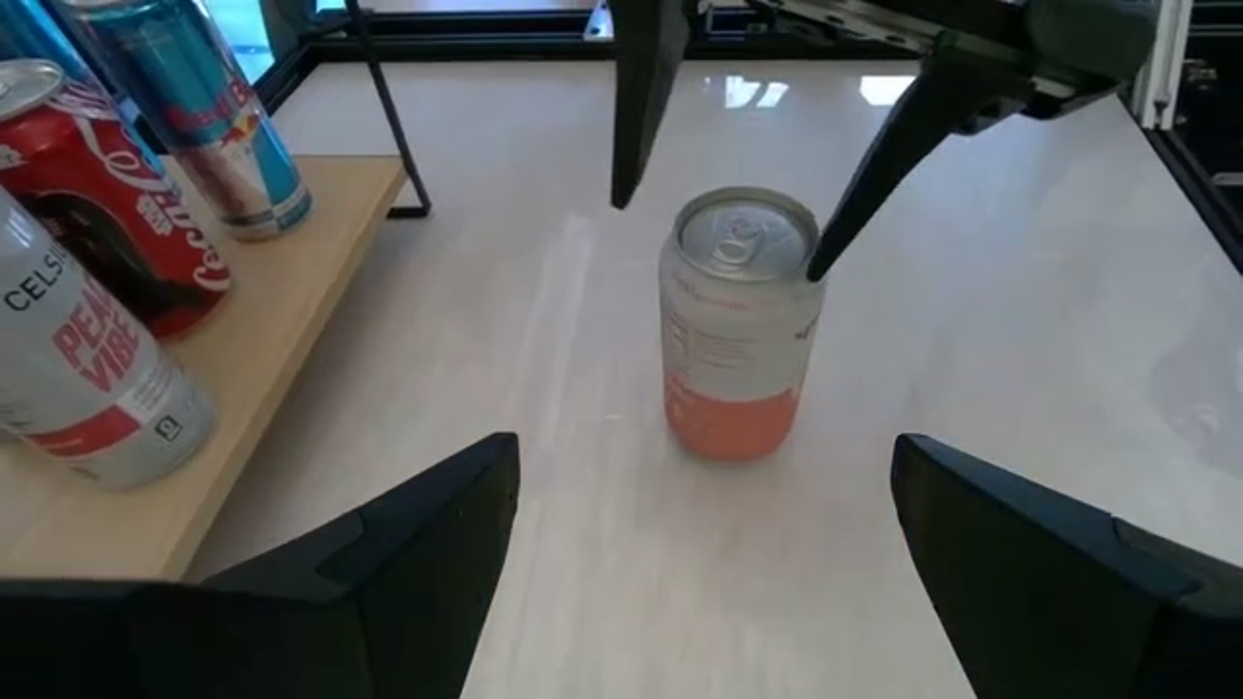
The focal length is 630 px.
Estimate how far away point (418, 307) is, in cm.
39.3
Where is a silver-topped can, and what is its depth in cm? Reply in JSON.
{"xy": [101, 400], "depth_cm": 23.2}
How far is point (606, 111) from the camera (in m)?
0.53
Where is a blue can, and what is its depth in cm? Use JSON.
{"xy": [152, 37], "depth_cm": 28.4}
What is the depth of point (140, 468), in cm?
25.8
